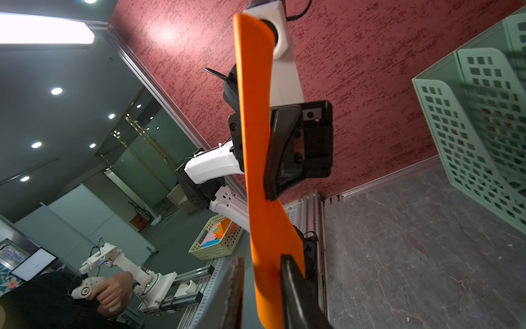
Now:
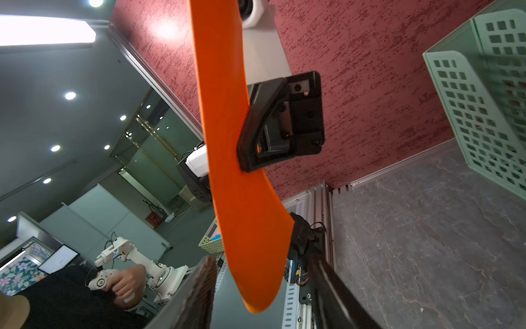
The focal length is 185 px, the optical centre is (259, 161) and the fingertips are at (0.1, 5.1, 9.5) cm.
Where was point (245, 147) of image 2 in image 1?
[271, 178]
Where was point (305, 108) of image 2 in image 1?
[317, 135]
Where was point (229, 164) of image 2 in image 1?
[257, 192]
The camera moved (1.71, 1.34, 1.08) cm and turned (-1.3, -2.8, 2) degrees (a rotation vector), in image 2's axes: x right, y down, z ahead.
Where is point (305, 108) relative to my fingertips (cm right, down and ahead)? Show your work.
Match in image 1: (317, 135)
Lens distortion: small, but non-square pixels can throw off triangulation
Depth ≈ 16.7 cm
Right of the camera ≈ 4.2 cm
Down from the camera ≈ -4.4 cm
From the fingertips = (right, down, depth) − fingertips = (4.2, -4.4, 16.7) − (0.1, 5.1, 9.5) = (4.1, -9.5, 7.2) cm
Would closing now pinch that exact spot? no
